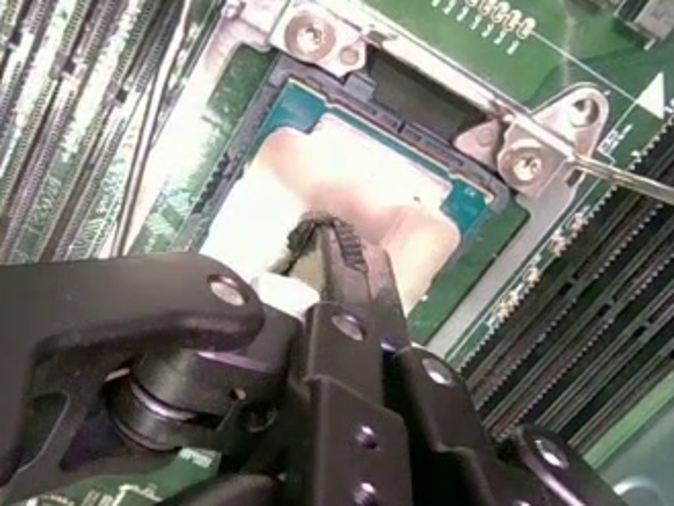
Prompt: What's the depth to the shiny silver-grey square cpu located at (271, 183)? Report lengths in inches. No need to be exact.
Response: The camera is 6 in from the shiny silver-grey square cpu located at (271, 183).

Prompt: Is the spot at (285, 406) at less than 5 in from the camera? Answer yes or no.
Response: yes

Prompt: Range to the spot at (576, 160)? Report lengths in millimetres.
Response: Looks like 155 mm.

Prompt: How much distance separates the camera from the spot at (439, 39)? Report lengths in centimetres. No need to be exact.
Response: About 15 cm.

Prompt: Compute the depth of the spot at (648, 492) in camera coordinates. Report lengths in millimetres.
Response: I'd say 185 mm.

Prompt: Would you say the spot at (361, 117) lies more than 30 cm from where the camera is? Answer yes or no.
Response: no

